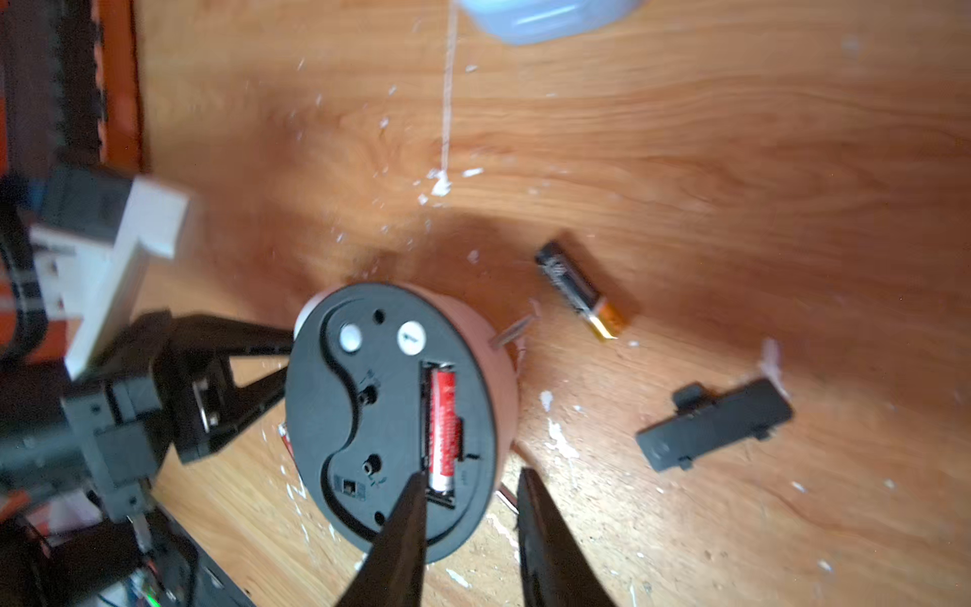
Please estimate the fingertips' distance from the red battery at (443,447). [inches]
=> 1.9 in
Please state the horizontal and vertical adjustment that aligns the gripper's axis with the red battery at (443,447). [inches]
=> left 0.6 in; down 1.0 in
